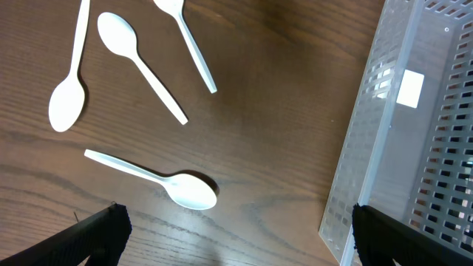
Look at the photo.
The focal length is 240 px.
Relative to the gripper, how far over to the left or right is the white plastic spoon located at 68,97? Tell me briefly. Probably 0.199 m left.
How much more forward travel do the fingers need to be level with the white plastic spoon located at 68,97? Tell me briefly. Roughly 0.198 m ahead of the tips.
